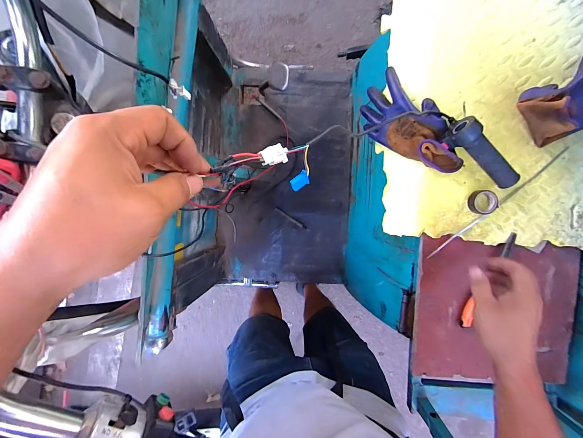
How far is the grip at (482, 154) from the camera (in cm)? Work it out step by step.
Edge pixels: (452, 122), (514, 185)
Actual span ~ 15.5 cm
Span in pixels = sqrt((514 - 452)**2 + (185 - 122)**2) = 88 px
Focal length ~ 280 px
Distance from the camera = focal length * actual span / span in pixels = 280 * 15.5 / 88 = 49.3 cm
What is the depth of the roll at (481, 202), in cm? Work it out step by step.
Edge pixels: (467, 202), (499, 202)
Actual span ~ 5.9 cm
Span in pixels = 499 - 467 = 32 px
Distance from the camera = focal length * actual span / span in pixels = 280 * 5.9 / 32 = 51.6 cm
